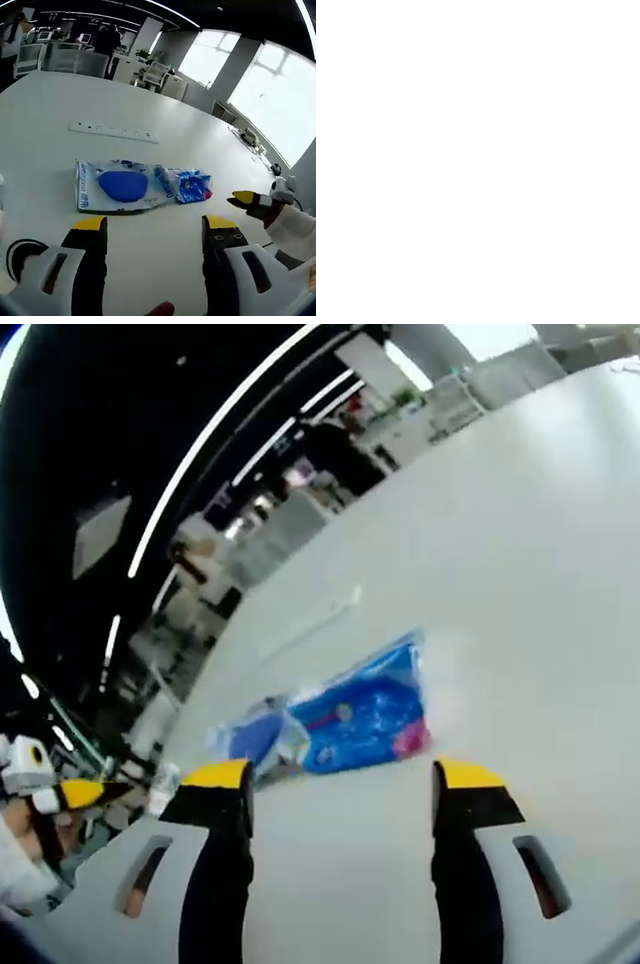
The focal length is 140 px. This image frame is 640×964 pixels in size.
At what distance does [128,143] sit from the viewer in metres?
0.40

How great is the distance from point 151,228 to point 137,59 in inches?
142.85

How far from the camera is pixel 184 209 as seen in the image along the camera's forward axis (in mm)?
311

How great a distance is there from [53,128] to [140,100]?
482 mm

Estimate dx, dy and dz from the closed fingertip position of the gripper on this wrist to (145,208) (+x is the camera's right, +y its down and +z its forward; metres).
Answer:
(-0.018, 0.047, 0.130)

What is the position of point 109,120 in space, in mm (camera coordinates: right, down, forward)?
(-162, -125, 436)

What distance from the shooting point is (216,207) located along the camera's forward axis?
367 mm

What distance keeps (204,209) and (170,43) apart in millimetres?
6030

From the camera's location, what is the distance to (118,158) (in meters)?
0.34

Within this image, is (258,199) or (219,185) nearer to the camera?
(258,199)

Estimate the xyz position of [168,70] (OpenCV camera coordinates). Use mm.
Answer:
(247, -2033, 2761)

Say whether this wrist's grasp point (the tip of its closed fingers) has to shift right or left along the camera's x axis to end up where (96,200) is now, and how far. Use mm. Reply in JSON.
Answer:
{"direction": "left", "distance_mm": 107}

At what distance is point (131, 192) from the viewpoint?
0.886ft

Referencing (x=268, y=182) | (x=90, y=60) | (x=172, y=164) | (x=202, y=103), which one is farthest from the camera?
(x=202, y=103)

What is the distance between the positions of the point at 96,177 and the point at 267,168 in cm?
139.1

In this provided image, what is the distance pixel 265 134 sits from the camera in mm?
1767

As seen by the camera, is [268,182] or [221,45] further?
[221,45]

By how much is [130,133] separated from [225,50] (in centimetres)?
355.9

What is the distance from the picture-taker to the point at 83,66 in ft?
2.28

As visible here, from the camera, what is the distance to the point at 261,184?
26.48 inches

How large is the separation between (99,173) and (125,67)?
116.47 inches

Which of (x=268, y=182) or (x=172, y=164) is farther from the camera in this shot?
(x=268, y=182)

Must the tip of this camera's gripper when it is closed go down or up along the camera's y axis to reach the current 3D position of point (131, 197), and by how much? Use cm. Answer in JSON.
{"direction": "down", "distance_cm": 2.7}

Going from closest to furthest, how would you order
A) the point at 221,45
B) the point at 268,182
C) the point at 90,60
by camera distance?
the point at 90,60 < the point at 268,182 < the point at 221,45

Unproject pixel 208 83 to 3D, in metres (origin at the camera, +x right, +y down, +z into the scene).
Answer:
(1.197, -1.754, 2.791)

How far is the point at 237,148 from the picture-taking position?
897mm

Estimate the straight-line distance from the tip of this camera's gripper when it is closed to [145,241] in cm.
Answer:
14.0
